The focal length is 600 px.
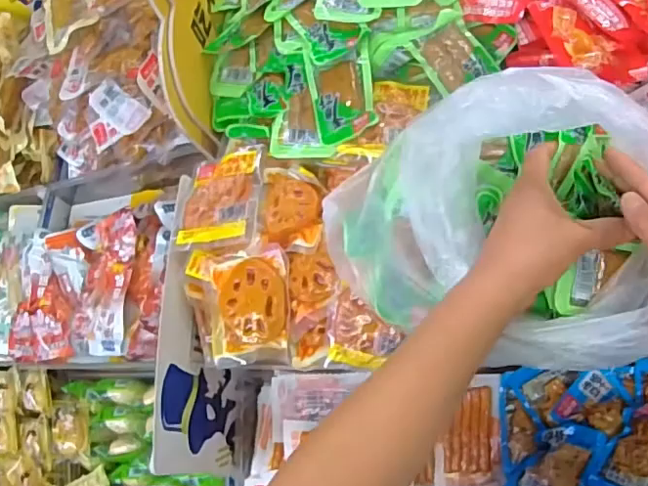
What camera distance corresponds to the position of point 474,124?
395 millimetres

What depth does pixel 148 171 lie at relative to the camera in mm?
792

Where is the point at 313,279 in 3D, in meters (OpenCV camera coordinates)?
(-0.009, 0.032, 0.528)

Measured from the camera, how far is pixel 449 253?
0.418 meters

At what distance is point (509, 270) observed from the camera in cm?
34.6

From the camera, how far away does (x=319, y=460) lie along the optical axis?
31.6 cm

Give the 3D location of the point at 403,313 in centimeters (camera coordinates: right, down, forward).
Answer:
(5.9, 5.3, 44.4)

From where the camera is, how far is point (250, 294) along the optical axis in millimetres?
536

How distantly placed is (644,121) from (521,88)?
80 millimetres

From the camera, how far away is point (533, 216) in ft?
1.196

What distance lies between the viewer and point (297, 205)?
543mm

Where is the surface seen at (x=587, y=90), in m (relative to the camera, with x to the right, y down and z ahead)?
(0.151, -0.097, 0.329)

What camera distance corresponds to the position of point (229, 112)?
2.004 ft

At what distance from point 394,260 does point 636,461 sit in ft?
0.885
